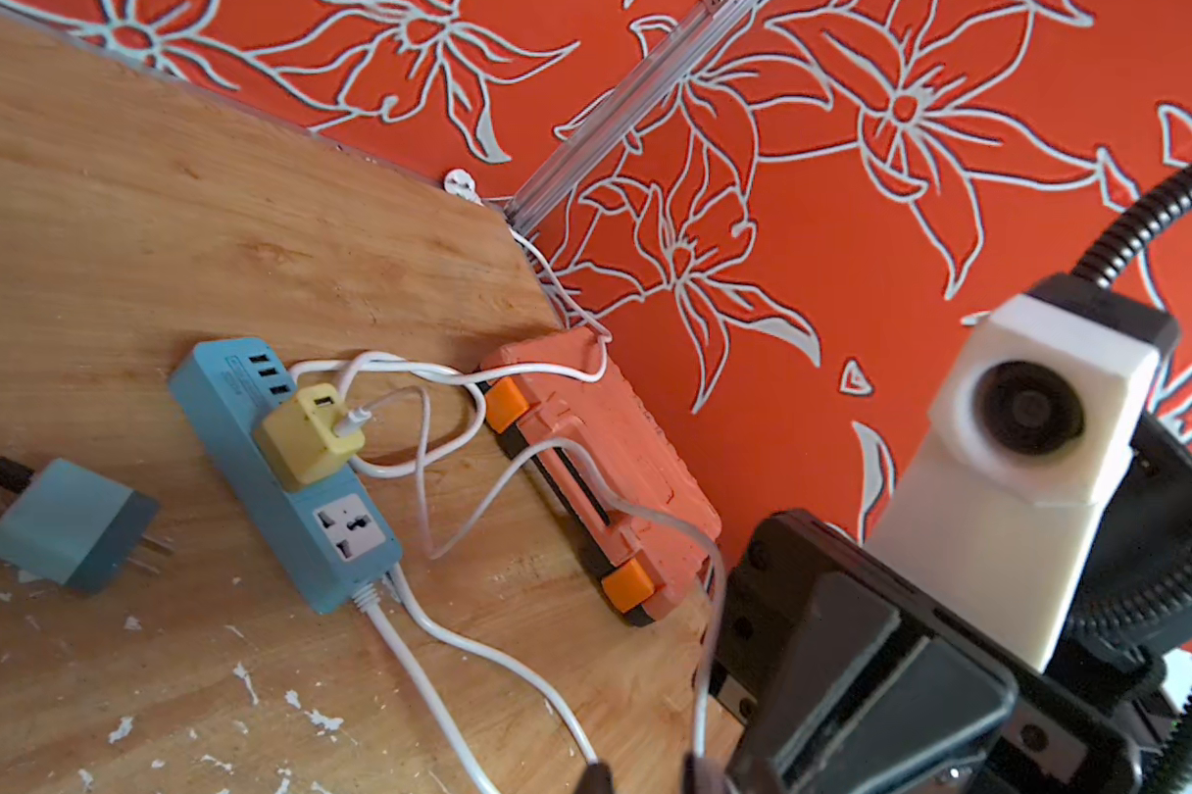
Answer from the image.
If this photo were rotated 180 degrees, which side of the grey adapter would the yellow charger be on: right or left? left
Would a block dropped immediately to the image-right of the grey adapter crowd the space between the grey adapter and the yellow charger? yes
